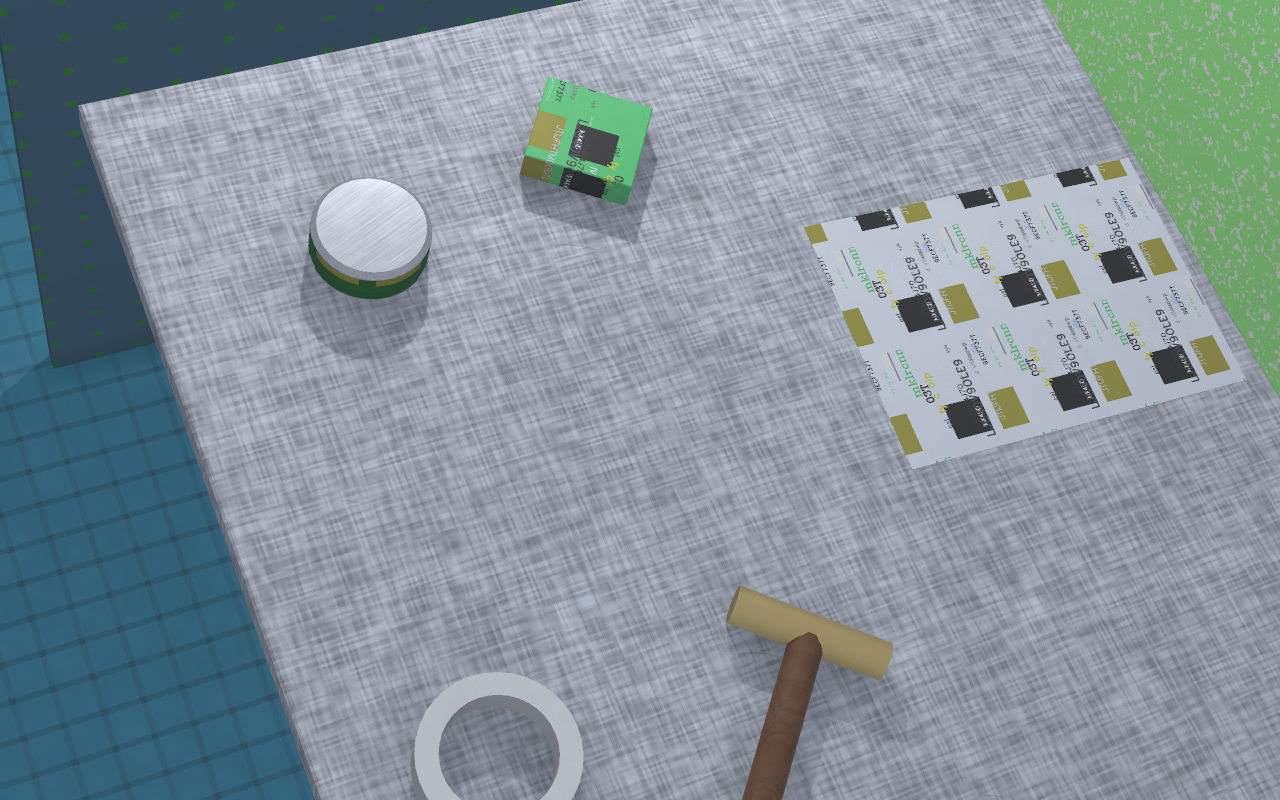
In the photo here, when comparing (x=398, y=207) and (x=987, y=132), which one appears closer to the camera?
(x=398, y=207)

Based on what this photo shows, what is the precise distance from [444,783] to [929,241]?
0.576m

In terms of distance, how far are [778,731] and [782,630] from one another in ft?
0.231

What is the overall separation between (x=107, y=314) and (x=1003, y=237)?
113.9cm

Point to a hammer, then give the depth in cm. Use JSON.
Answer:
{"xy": [797, 676], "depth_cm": 121.2}

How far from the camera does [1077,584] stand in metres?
1.316

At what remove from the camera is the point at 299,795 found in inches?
79.97

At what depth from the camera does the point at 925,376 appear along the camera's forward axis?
1369 millimetres

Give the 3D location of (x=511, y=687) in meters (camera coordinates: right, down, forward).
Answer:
(-0.081, 0.182, 1.171)

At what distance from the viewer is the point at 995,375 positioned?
4.535ft

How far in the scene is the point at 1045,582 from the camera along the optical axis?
1311mm

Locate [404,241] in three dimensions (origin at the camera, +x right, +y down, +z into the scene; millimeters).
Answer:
(-164, -111, 1290)

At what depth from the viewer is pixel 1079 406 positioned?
4.544ft

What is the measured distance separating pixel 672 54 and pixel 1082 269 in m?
0.363

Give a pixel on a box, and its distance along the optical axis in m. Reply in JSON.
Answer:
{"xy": [586, 141], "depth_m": 1.371}

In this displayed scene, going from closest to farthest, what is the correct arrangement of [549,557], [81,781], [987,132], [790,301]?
1. [549,557]
2. [790,301]
3. [987,132]
4. [81,781]

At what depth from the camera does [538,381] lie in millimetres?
1301

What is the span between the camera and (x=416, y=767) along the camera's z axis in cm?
113.5

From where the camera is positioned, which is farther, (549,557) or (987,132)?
(987,132)
